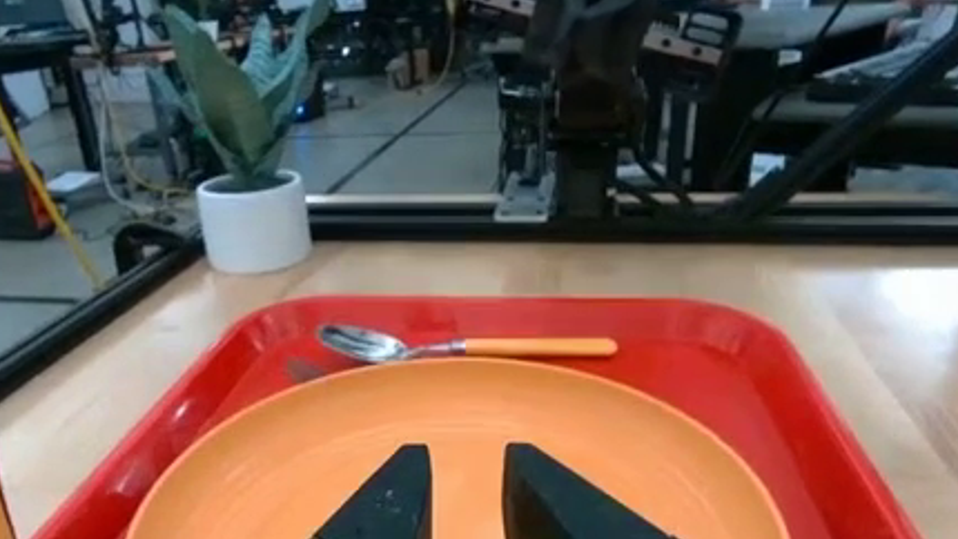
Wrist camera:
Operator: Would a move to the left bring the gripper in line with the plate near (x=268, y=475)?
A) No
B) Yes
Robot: B)
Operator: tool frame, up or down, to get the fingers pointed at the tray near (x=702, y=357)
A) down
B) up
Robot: A)
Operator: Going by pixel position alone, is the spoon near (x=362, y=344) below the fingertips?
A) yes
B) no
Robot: B)
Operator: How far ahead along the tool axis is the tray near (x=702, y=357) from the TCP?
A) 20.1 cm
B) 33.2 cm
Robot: B)
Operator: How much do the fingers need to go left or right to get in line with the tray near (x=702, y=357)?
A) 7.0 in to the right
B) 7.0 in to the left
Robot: A)
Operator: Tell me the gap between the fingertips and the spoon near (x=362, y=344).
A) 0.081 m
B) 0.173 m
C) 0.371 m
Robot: C)
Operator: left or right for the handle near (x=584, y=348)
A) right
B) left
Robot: A)
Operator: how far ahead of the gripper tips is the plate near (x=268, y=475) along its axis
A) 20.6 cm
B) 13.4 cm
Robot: A)
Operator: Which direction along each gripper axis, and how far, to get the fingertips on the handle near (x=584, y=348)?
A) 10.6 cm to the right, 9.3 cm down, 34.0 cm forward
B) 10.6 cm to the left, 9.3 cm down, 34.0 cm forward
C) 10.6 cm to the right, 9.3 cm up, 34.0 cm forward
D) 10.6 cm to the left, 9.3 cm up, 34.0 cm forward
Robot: A)
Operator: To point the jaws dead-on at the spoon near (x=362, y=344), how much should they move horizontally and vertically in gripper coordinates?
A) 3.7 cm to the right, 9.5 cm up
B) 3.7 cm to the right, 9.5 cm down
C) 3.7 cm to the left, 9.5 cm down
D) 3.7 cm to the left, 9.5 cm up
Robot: C)
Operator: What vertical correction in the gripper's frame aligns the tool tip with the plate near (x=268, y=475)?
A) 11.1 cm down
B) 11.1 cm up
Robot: A)
